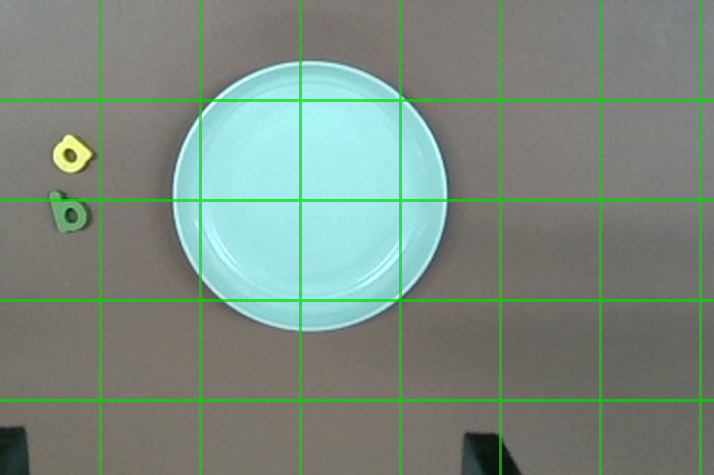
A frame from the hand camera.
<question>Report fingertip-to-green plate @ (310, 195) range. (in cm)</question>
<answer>Approximately 39.6 cm</answer>
